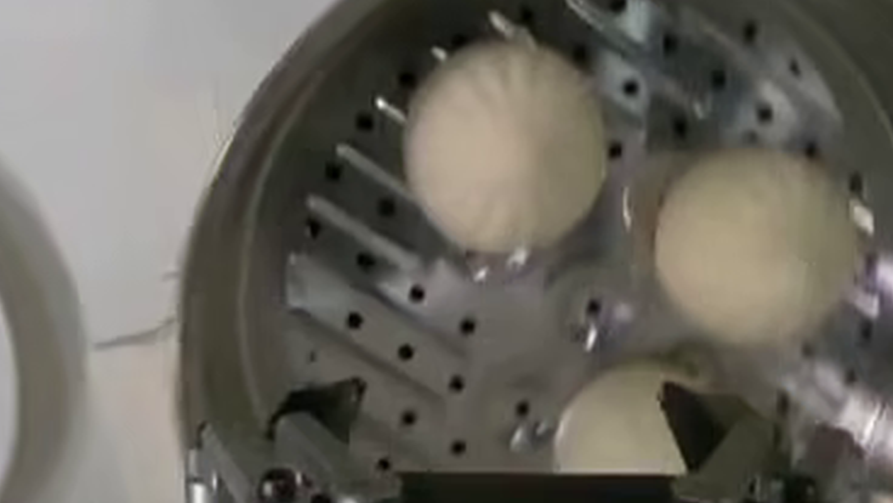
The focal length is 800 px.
estimated width of the bun at <508, 144> - 8 centimeters
